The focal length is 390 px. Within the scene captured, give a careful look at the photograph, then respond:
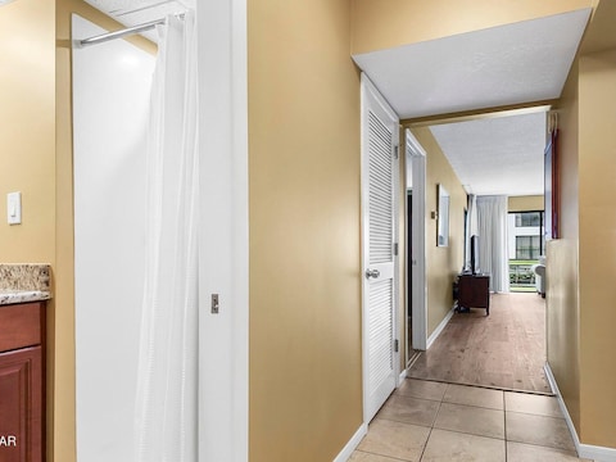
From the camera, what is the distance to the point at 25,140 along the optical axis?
1.75 m

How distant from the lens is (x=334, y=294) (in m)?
1.87

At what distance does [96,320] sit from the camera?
5.91ft

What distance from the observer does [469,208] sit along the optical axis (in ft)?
29.0

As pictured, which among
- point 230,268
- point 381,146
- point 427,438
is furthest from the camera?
point 381,146

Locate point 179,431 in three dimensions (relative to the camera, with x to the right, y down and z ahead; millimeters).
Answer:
(-409, 648, 1308)

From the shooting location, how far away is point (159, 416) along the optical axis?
1318 millimetres

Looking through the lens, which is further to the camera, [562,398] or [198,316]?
[562,398]

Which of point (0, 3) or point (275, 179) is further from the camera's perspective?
point (0, 3)

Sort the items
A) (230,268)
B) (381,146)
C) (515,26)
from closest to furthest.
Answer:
(230,268) < (515,26) < (381,146)

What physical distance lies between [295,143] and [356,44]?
884 mm

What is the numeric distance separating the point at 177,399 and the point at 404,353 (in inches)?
90.0

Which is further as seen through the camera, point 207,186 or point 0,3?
point 0,3

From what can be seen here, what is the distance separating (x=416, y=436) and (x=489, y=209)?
8094 mm

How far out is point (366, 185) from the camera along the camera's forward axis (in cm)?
226

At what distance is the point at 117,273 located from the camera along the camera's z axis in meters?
1.90

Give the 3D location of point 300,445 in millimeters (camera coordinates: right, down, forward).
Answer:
(-22, 857, 1566)

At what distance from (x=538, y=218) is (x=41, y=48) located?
32.3ft

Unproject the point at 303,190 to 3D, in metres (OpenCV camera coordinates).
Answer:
(-0.01, -0.17, 1.62)

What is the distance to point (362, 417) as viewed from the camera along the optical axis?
2.19 metres

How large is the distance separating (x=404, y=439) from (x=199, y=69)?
209 cm

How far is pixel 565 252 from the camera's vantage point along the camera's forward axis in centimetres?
225

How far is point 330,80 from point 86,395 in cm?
177
